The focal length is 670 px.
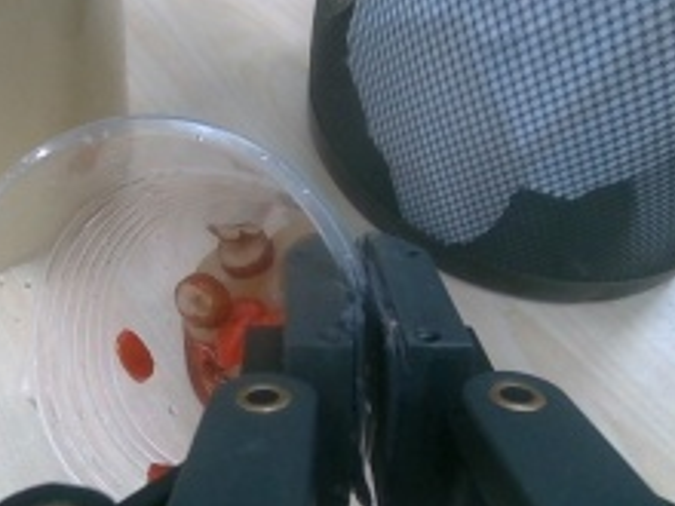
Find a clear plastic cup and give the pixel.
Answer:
(53,335)

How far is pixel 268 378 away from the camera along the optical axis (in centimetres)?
7.6

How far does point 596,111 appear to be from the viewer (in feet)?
0.633

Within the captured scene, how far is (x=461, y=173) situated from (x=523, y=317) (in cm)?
6.3

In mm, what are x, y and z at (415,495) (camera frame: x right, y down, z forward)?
(9, 30, 83)

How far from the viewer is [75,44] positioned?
0.177 meters

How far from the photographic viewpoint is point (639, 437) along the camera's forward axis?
23.3cm

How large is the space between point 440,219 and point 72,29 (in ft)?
0.442

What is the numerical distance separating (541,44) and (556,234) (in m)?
0.070

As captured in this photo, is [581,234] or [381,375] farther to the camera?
[581,234]

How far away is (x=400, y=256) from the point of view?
0.353 ft

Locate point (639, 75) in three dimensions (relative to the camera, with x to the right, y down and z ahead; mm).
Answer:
(79, -47, 181)

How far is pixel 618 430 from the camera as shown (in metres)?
0.232

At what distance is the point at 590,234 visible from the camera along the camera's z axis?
22.8 cm

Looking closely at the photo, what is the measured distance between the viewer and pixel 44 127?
187 mm

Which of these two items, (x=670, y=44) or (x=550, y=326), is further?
(x=550, y=326)

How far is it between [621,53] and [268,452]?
15.8 cm

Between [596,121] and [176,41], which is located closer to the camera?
[596,121]

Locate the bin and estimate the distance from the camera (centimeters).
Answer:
(621, 44), 17.7 centimeters
